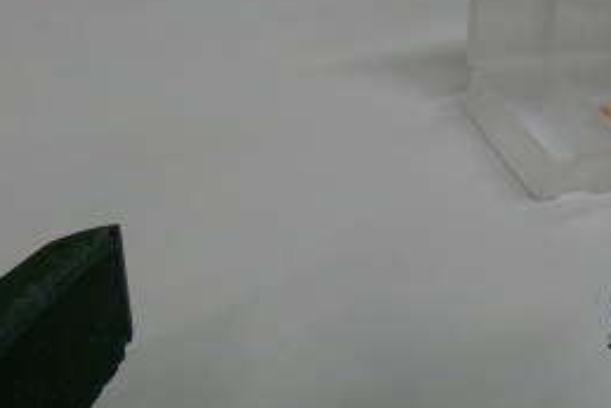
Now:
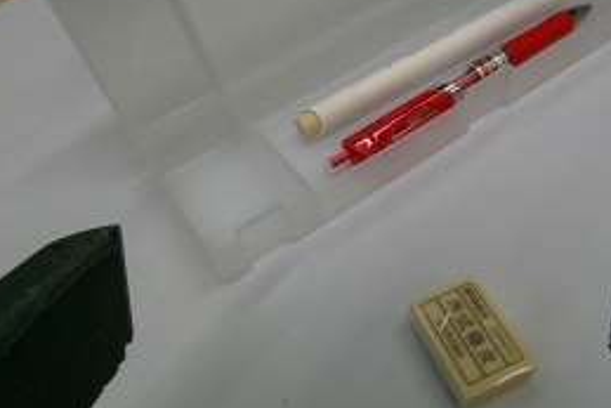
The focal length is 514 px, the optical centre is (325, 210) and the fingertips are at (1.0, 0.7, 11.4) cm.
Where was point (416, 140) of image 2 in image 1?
out of view
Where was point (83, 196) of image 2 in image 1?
[393, 98]
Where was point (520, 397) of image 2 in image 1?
out of view
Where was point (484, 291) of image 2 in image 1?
out of view
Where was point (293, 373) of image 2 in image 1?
[602, 284]
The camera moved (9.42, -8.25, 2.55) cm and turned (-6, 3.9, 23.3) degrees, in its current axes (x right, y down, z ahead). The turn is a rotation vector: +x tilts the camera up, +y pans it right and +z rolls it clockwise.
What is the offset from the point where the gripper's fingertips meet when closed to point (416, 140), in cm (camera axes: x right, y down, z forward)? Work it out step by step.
Match in image 1: out of view, so can't triangulate
Depth by eye ~ 19.4 cm
Right of the camera = (x - centre x) * depth / focal length = (416 - 325) * 19.4 / 514 = 3.4 cm
Down from the camera = (y - centre y) * depth / focal length = (140 - 210) * 19.4 / 514 = -2.6 cm
From the fingertips = (right, down, depth) - fingertips = (3.4, -2.6, 19.4) - (1.0, 0.7, 11.4) = (2.4, -3.3, 8.0) cm
Is that point where the fingertips would close? no
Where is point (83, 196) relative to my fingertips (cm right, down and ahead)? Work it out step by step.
Match in image 1: (393, 98)
Lens distortion: small
Corrected for the turn = (393, 98) rotated by (6, -3.9, -23.3) degrees = (298, 31)
Parallax in x = 298 - 83 = 215 px
Pixels from centre = 298 - 325 = -27 px
Depth = (focal length * move right - pixels from centre * move ahead) / parallax = (514 * 9.42 - (-27) * 2.55) / 215 = (4841.88 - (-68.85)) / 215 = 4910.73 / 215 = 22.8 cm
Right of the camera = (x - centre x) * depth / focal length = (83 - 325) * 22.8 / 514 = -10.7 cm
Down from the camera = (y - centre y) * depth / focal length = (196 - 210) * 22.8 / 514 = -0.6 cm
From the fingertips = (right, down, depth) - fingertips = (-10.7, -0.6, 22.8) - (1.0, 0.7, 11.4) = (-11.7, -1.3, 11.4) cm
Is that point where the fingertips would close? no
